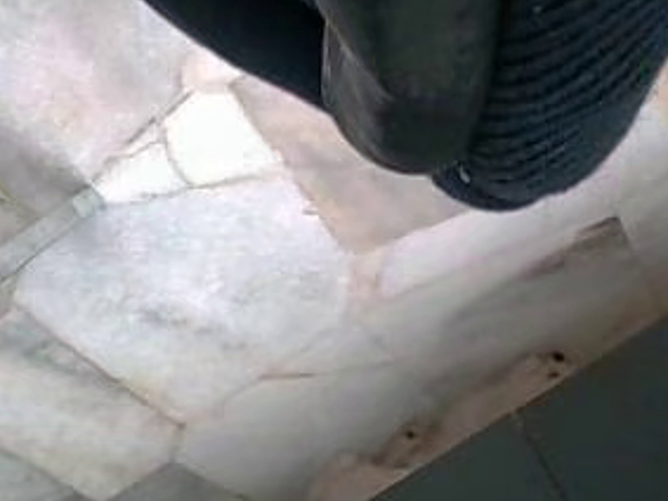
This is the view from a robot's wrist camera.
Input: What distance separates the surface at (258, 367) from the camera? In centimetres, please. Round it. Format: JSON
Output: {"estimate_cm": 105}
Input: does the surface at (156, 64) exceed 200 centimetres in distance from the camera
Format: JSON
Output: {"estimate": false}
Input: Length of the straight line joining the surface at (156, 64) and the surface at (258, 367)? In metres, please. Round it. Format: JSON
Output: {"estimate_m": 0.38}
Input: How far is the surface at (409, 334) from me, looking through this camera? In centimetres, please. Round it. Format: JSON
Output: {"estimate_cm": 109}
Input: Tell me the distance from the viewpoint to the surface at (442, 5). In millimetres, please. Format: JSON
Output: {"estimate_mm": 63}
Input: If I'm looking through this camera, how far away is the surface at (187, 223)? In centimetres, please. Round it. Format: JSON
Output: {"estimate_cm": 90}
